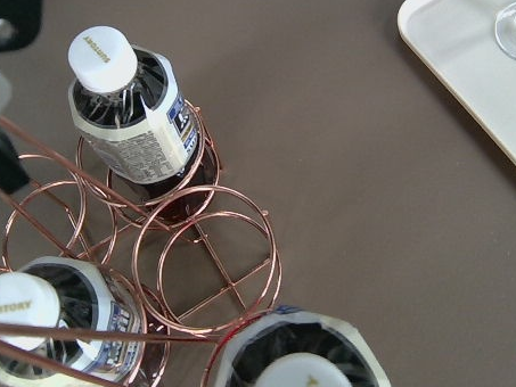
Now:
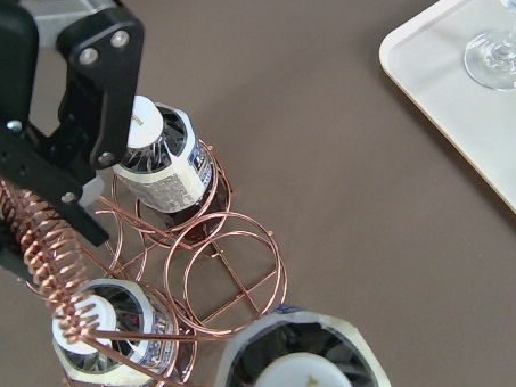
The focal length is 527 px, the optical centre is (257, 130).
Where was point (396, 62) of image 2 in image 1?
[417, 29]
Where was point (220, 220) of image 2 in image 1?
[205, 195]
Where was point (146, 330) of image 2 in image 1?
[101, 325]
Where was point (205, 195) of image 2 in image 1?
[188, 165]
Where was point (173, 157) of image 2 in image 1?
[148, 110]
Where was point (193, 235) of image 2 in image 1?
[173, 214]
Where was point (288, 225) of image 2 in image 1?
[285, 209]
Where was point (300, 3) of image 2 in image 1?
out of view
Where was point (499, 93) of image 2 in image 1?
out of view
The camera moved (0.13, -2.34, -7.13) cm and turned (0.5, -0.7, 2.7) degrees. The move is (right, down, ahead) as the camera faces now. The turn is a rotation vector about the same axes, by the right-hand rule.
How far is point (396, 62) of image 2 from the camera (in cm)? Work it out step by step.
Match in image 1: (417, 29)
Lens distortion: small
Without the rotation = (417, 29) rotated by (-0.5, 0.7, -2.7) degrees = (419, 26)
Parallax in y = 26 - 62 = -36 px
Pixels from centre = 26 - 130 = -104 px
Depth = (focal length · move down - pixels from centre · move ahead) / parallax = (527 · (-2.34) - (-104) · (-7.13)) / (-36) = (-1233.18 - 741.52) / (-36) = -1974.7 / (-36) = 54.9 cm
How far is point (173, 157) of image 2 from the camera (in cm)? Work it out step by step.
Match in image 1: (148, 110)
Lens distortion: small
Without the rotation = (148, 110) rotated by (-0.5, 0.7, -2.7) degrees = (154, 120)
Parallax in y = 120 - 157 = -37 px
Pixels from centre = 120 - 130 = -10 px
Depth = (focal length · move down - pixels from centre · move ahead) / parallax = (527 · (-2.34) - (-10) · (-7.13)) / (-37) = (-1233.18 - 71.3) / (-37) = -1304.48 / (-37) = 35.3 cm
